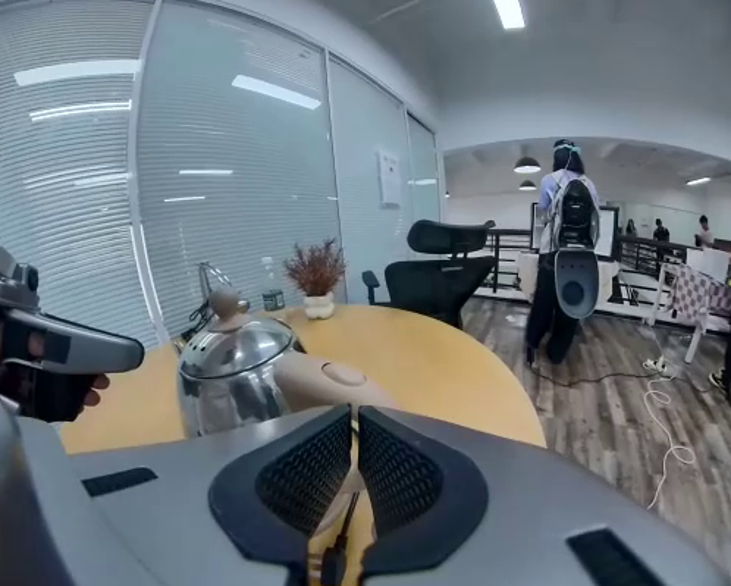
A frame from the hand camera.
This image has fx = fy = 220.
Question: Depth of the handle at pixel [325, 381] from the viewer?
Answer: Approximately 13.4 cm

